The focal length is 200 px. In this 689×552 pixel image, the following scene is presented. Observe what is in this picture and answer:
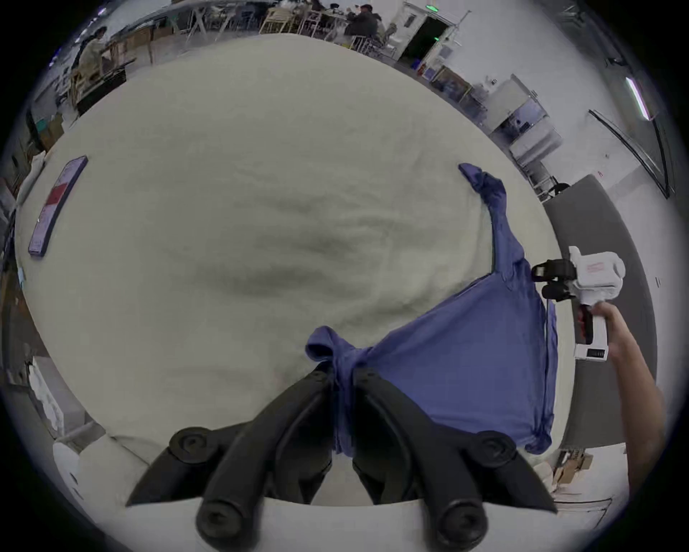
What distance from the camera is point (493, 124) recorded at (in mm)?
4099
